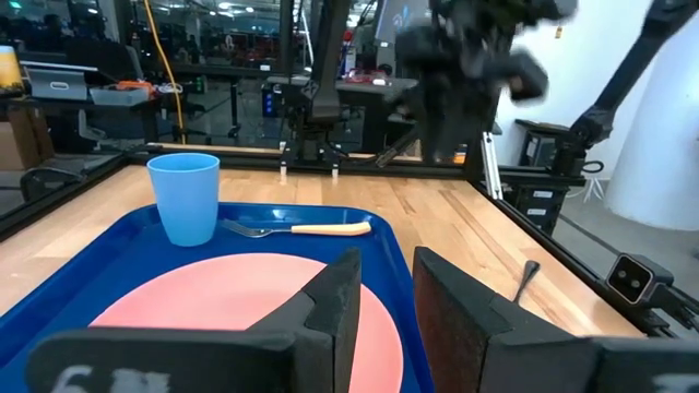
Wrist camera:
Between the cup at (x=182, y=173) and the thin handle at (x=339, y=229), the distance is 21.3 cm.
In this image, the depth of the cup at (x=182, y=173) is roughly 39.9 cm.
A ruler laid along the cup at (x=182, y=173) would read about 11.9 cm.
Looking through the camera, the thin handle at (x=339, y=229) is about 50.0 cm away.
